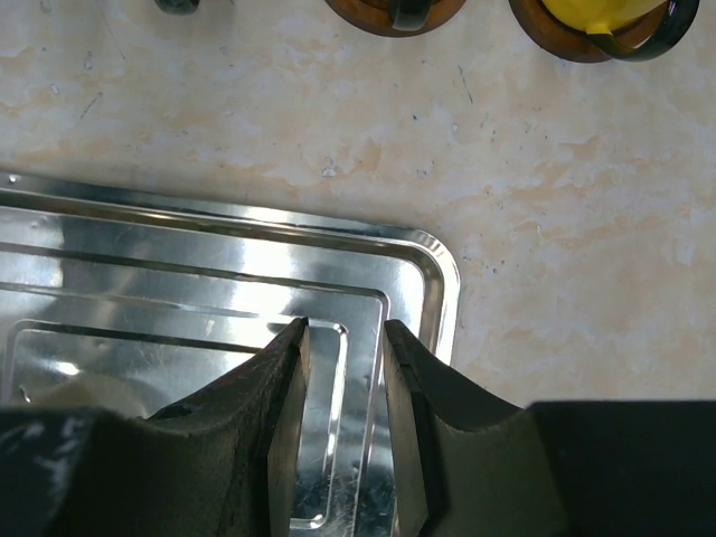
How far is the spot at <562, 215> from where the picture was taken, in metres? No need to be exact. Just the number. 0.28
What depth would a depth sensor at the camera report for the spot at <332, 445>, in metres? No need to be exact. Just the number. 0.27
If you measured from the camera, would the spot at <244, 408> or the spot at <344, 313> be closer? spot at <244, 408>
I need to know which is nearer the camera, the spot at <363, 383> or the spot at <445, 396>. spot at <445, 396>
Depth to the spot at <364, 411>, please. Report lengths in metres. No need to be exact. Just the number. 0.27
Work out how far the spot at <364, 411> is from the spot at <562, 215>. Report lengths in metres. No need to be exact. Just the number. 0.18
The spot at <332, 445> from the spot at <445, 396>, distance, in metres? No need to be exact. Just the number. 0.21
